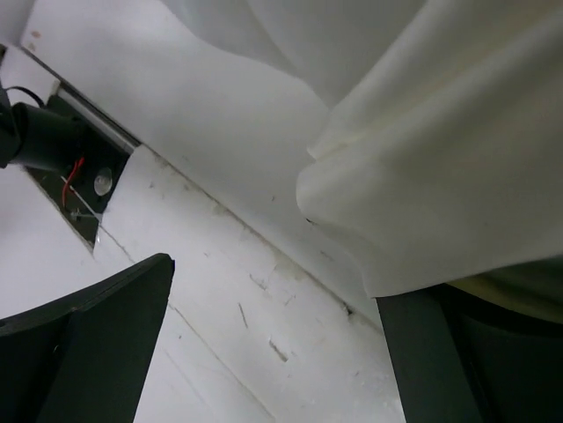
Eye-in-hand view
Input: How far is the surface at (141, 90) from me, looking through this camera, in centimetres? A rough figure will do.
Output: 35 cm
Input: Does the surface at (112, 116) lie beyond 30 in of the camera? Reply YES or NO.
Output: NO
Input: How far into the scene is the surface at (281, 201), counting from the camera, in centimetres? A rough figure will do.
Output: 24 cm
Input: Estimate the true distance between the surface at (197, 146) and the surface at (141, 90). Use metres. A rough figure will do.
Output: 0.11 m
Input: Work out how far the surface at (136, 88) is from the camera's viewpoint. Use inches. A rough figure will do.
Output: 14 in
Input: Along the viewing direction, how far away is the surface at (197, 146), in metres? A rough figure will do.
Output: 0.29 m
